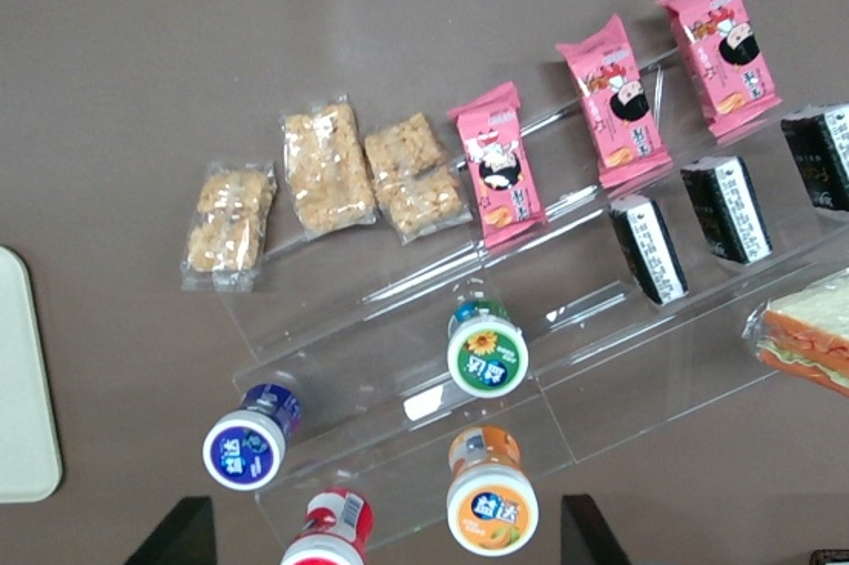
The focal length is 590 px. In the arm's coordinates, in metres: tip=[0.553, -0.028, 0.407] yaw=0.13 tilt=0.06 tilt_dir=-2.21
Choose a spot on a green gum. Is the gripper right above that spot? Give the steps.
Green gum: pixel (485, 355)
Spot straight below the gripper: (439, 280)
Error right in the image ≈ 0.036 m
Error up in the image ≈ -0.029 m
Image right, in the arm's axes = (cos(yaw), sin(yaw)) = (cos(0.13), sin(0.13)) = (0.992, 0.130)
Image up, in the arm's axes = (-sin(yaw), cos(yaw)) = (-0.130, 0.992)
Move = error right × image right + error up × image up = 0.036 × (0.992, 0.130) + (-0.029) × (-0.130, 0.992) = (0.039, -0.024) m
New position = tip + move = (0.553, -0.028) + (0.039, -0.024) = (0.592, -0.052) m
Length of the move = √(0.039² + (-0.024)²) = 0.046 m
Lined up (within 0.02 m)? 0.046 ≥ 0.02, so no
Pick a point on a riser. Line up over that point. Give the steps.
Riser: pixel (508, 446)
Spot straight below the gripper: (439, 280)
Error right in the image ≈ 0.052 m
Error up in the image ≈ -0.096 m
Image right, in the arm's axes = (cos(yaw), sin(yaw)) = (cos(0.13), sin(0.13)) = (0.992, 0.130)
Image up, in the arm's axes = (-sin(yaw), cos(yaw)) = (-0.130, 0.992)
Move = error right × image right + error up × image up = 0.052 × (0.992, 0.130) + (-0.096) × (-0.130, 0.992) = (0.064, -0.088) m
New position = tip + move = (0.553, -0.028) + (0.064, -0.088) = (0.617, -0.116) m
Length of the move = √(0.064² + (-0.088)²) = 0.109 m
Lined up before the move (within 0.02 m)? 0.109 ≥ 0.02, so no
